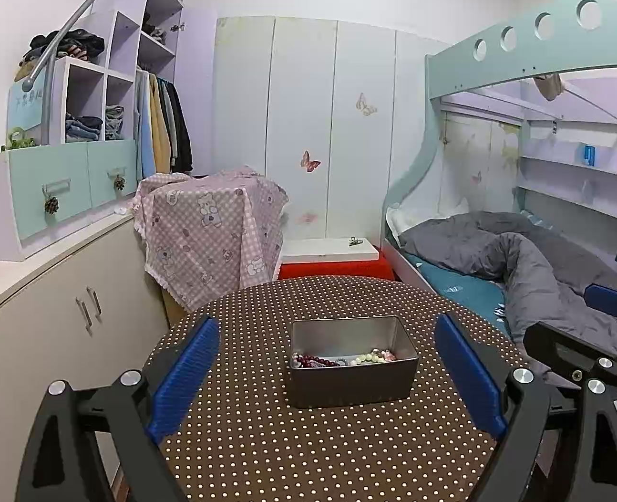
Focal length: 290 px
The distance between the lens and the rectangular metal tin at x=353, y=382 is 12 inches.
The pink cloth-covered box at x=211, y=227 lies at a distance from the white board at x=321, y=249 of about 31 inches.
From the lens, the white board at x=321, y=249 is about 68 inches away.
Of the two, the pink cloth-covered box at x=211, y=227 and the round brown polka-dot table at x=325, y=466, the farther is the pink cloth-covered box.
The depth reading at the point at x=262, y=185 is 55 inches.
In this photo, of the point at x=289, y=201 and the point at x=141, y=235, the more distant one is the point at x=289, y=201.
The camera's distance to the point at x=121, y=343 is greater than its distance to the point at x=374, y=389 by 22 inches.
